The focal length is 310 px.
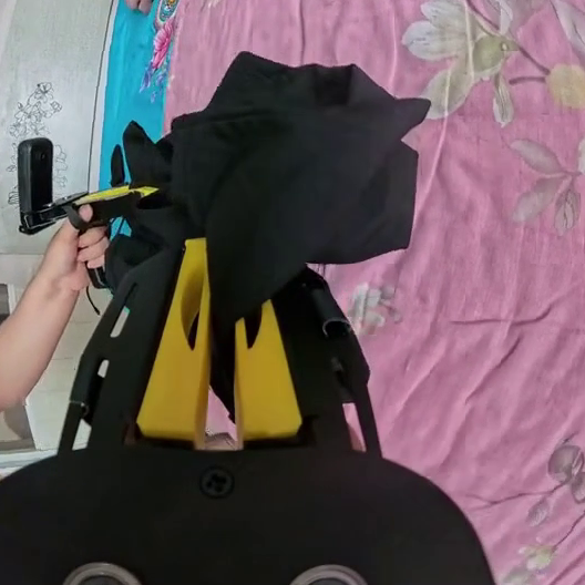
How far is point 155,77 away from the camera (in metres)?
0.591

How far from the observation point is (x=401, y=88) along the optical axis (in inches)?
9.18

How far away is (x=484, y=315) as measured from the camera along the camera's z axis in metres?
0.228

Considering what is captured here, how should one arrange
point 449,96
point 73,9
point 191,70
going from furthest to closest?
point 73,9 > point 191,70 > point 449,96

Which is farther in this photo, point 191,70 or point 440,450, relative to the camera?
point 191,70

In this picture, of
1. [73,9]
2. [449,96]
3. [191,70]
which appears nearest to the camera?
[449,96]

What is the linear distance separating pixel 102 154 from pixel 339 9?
3.218 ft

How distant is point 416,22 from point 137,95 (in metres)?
0.784

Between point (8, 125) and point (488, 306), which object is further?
point (8, 125)

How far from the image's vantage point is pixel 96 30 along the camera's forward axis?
69.9 cm

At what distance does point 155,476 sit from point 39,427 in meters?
1.877

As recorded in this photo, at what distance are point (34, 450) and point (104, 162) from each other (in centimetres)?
167.1

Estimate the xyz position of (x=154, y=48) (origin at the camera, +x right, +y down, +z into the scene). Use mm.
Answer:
(-336, -645, 598)

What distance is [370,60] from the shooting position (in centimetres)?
24.4

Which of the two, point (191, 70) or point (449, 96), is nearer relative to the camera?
point (449, 96)

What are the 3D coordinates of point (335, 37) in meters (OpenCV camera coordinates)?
(0.061, -0.260, 0.259)

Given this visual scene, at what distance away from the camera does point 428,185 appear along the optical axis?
0.244 metres

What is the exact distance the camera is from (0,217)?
733mm

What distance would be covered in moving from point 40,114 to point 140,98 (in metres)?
0.448

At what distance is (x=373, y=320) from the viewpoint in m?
0.293

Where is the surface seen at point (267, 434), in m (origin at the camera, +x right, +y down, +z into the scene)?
(-0.004, 0.031, 0.065)

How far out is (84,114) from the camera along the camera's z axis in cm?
79.9

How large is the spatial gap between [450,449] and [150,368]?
27.9 cm
